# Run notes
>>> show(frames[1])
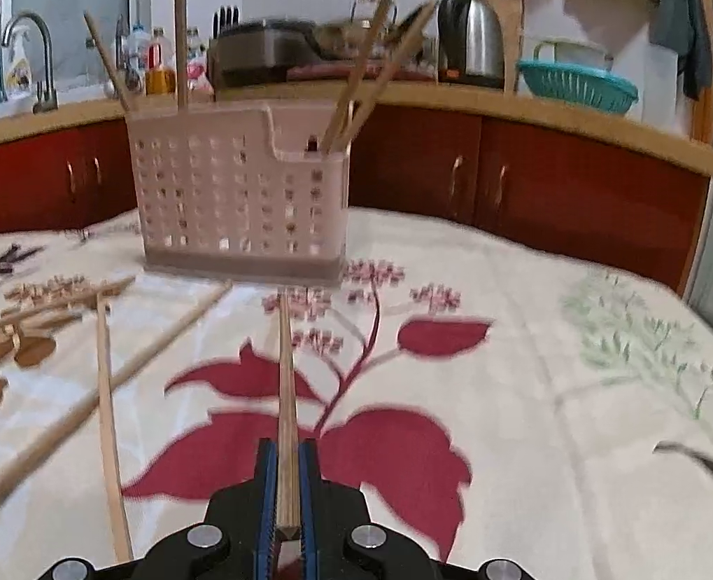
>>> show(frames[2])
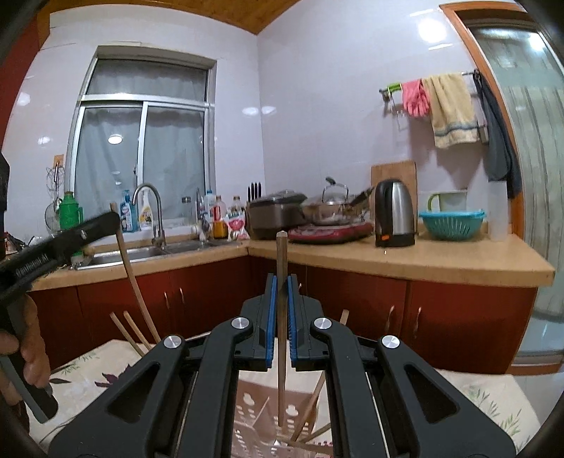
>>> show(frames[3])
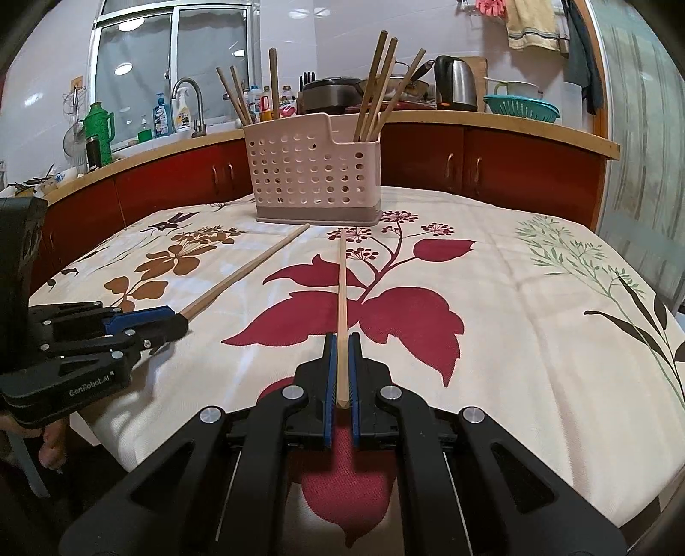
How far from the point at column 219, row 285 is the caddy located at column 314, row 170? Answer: 7 inches
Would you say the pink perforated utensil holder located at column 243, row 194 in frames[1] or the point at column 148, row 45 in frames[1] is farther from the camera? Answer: the point at column 148, row 45 in frames[1]
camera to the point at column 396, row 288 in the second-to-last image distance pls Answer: 19 inches
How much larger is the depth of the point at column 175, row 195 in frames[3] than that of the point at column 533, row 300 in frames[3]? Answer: 23 inches
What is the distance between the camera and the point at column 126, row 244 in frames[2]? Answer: 42 inches
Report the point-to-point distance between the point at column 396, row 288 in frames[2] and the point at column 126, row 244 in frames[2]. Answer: 54 inches
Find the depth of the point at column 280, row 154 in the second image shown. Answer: 64 inches
